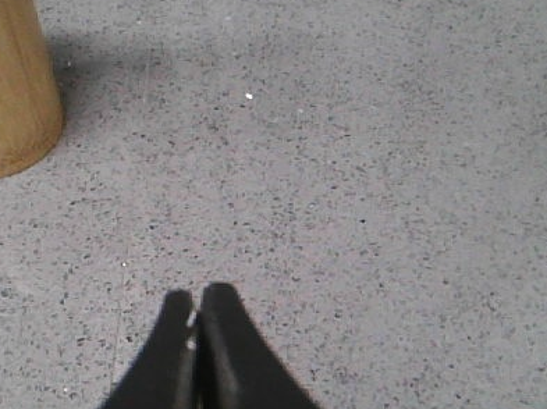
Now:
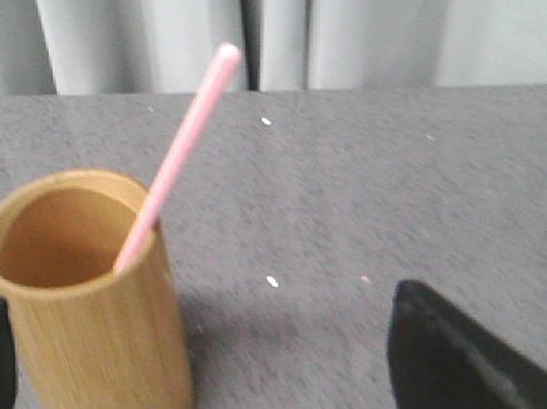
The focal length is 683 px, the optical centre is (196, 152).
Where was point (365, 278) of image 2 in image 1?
[227, 18]
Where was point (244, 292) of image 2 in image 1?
[112, 33]
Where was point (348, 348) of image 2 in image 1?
[207, 74]
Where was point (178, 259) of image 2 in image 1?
[48, 6]
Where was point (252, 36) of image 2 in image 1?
out of view
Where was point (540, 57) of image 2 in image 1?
out of view
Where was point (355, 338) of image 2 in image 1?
[213, 66]
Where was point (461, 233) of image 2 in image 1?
out of view
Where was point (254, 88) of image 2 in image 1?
out of view
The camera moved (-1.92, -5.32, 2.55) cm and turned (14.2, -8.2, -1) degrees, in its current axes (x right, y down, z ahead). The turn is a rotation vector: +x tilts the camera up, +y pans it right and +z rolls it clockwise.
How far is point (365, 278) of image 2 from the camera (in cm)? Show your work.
Same point in image 1: (227, 18)
Lens distortion: small
With the camera's turn undone = (227, 18) rotated by (-14.2, 8.2, 1) degrees = (326, 190)
Disparity in y = 190 - 278 = -88 px
Pixels from centre = 190 - 152 = 38 px
Depth = (focal length × move down - pixels from centre × move ahead) / disparity = (683 × (-5.32) - 38 × 2.55) / (-88) = (-3633.56 - 96.9) / (-88) = -3730.46 / (-88) = 42.4 cm
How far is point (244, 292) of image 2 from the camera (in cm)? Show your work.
Same point in image 1: (112, 33)
Lens distortion: small
With the camera's turn undone = (112, 33) rotated by (-14.2, 8.2, 1) degrees = (212, 203)
Disparity in y = 203 - 292 = -89 px
Pixels from centre = 203 - 152 = 51 px
Depth = (focal length × move down - pixels from centre × move ahead) / disparity = (683 × (-5.32) - 51 × 2.55) / (-89) = (-3633.56 - 130.05) / (-89) = -3763.61 / (-89) = 42.3 cm
